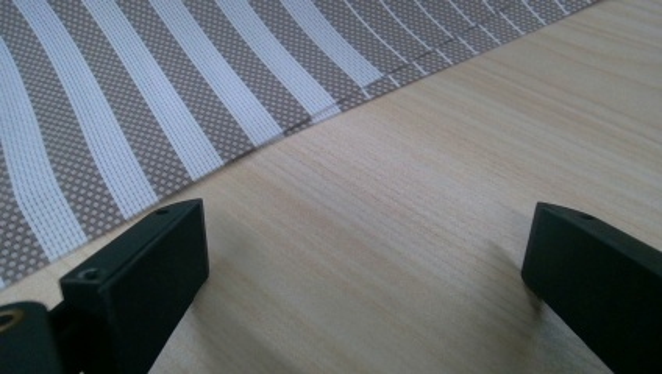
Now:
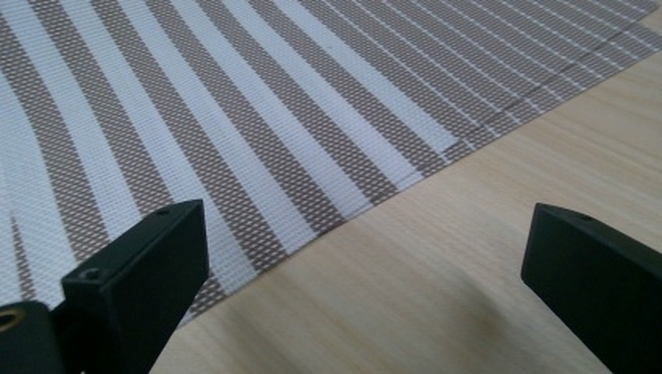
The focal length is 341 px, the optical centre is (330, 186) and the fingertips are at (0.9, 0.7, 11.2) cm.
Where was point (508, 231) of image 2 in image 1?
[477, 204]
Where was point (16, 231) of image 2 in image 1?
out of view
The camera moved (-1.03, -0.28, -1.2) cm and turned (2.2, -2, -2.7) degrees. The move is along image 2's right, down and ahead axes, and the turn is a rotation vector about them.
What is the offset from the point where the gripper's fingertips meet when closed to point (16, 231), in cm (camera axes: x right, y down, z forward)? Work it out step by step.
Match in image 1: out of view, so can't triangulate
Depth ≈ 12.0 cm
Right of the camera ≈ -11.2 cm
Down from the camera ≈ 1.6 cm
From the fingertips = (right, down, depth) − fingertips = (-11.2, 1.6, 12.0) − (0.9, 0.7, 11.2) = (-12.1, 0.9, 0.8) cm
If I closed now, would that point be between the fingertips? no
